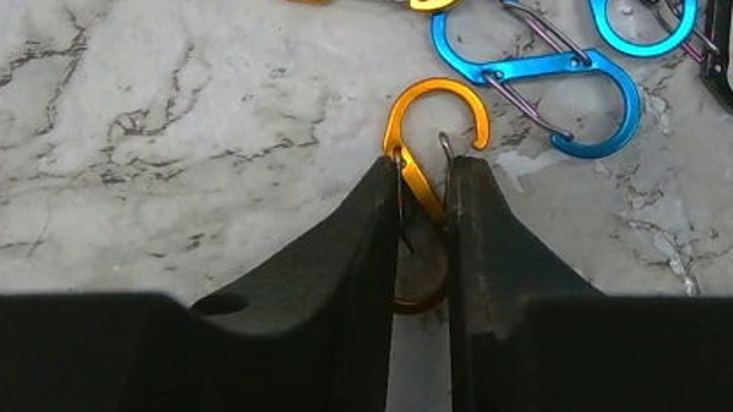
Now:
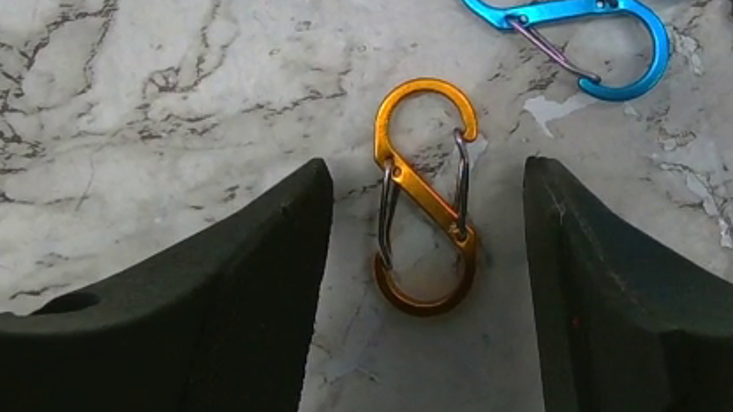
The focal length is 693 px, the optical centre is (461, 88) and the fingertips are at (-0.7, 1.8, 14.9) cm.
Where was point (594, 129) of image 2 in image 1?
[565, 185]
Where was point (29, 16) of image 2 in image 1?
out of view
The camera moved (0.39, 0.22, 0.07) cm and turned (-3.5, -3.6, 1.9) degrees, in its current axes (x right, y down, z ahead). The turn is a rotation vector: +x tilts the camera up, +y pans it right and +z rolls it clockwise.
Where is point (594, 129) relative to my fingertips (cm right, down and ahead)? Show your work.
Same point in image 1: (565, 185)
Lens distortion: small
Corrected for the turn = (565, 185) rotated by (3.5, 3.6, -1.9) degrees = (612, 139)
Shift in x = 612 - 594 = 18 px
Pixels from centre = 612 - 461 = 151 px
Depth = (focal length * move right - pixels from centre * move ahead) / shift = (693 * 0.39 - 151 * 0.07) / 18 = (270.27 - 10.57) / 18 = 259.7 / 18 = 14.4 cm
Right of the camera = (x - centre x) * depth / focal length = (594 - 461) * 14.4 / 693 = 2.8 cm
Down from the camera = (y - centre y) * depth / focal length = (129 - 88) * 14.4 / 693 = 0.9 cm
From the fingertips = (right, down, depth) - fingertips = (2.8, 0.9, 14.4) - (-0.7, 1.8, 14.9) = (3.5, -0.9, -0.5) cm
Is that point where the fingertips would close? maybe
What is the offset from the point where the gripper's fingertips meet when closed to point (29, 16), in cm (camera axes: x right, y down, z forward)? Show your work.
Same point in image 1: out of view, so can't triangulate
Depth: about 15.5 cm
Right of the camera = (x - centre x) * depth / focal length = (29 - 461) * 15.5 / 693 = -9.7 cm
Down from the camera = (y - centre y) * depth / focal length = (16 - 88) * 15.5 / 693 = -1.6 cm
From the fingertips = (right, down, depth) - fingertips = (-9.7, -1.6, 15.5) - (-0.7, 1.8, 14.9) = (-9.0, -3.4, 0.6) cm
Is that point where the fingertips would close? no
